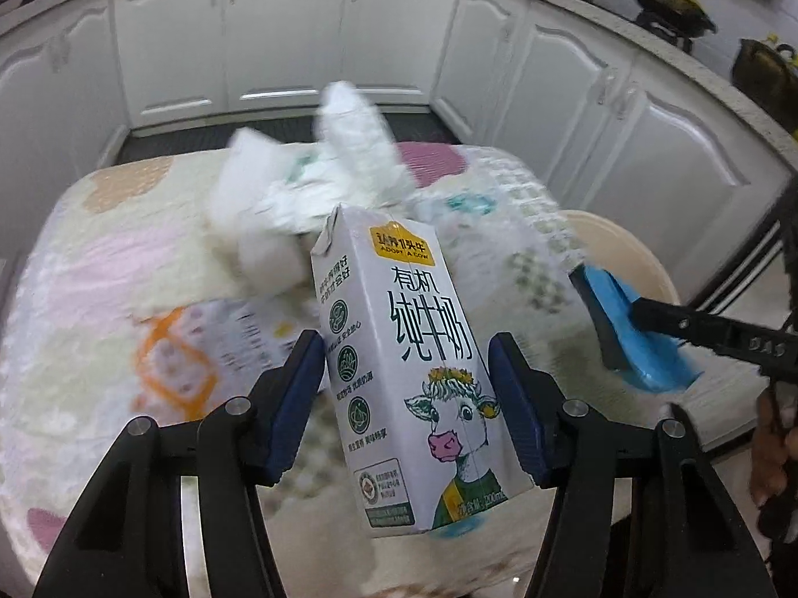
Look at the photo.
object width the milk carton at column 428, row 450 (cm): 5.2
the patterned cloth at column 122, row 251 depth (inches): 9.2
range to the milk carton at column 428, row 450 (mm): 87
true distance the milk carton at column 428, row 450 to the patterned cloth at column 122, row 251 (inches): 11.7
